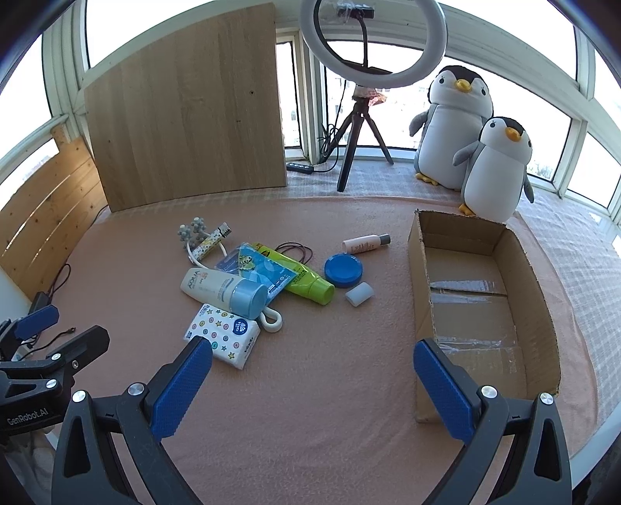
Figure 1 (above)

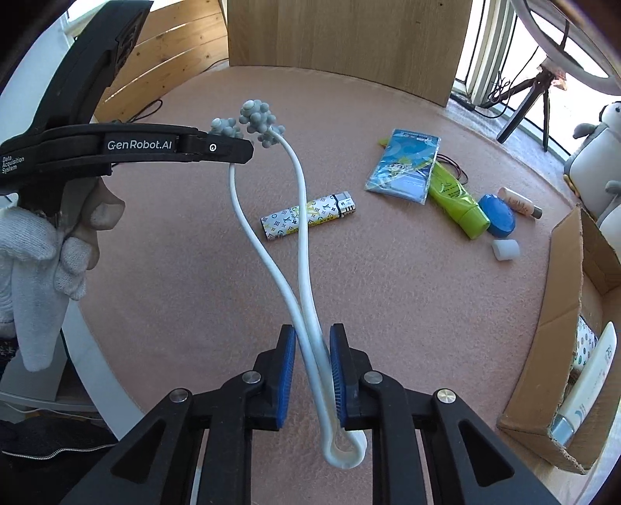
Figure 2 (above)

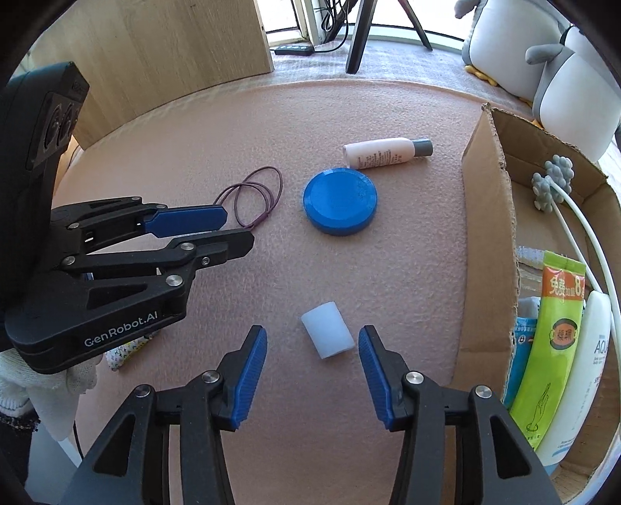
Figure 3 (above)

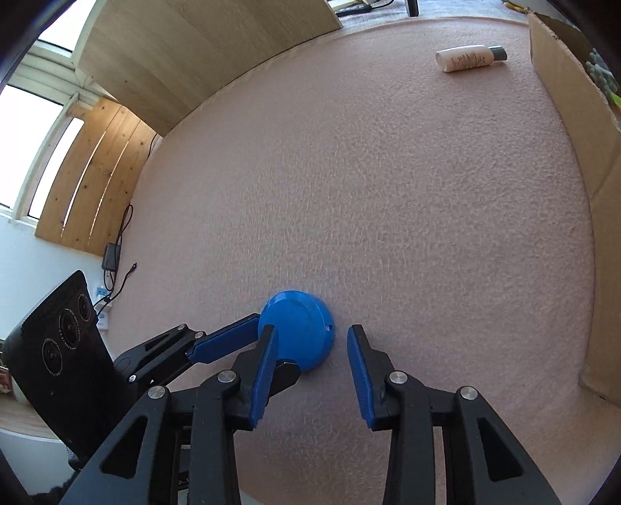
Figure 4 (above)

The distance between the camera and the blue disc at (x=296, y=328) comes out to 5.2 in.
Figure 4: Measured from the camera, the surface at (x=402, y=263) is 4.8 in away.
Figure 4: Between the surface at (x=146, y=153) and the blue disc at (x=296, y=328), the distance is 29.3 in.
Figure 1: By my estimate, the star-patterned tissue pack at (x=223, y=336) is 9.3 in from the camera.
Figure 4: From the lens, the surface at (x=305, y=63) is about 8.8 in away.
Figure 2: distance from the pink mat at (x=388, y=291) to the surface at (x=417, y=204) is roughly 3.8 in
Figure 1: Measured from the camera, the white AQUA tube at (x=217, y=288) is 10.7 in away.
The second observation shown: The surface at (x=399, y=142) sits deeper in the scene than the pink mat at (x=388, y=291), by 2.1 in.
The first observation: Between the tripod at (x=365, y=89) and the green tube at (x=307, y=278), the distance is 14.0 in.
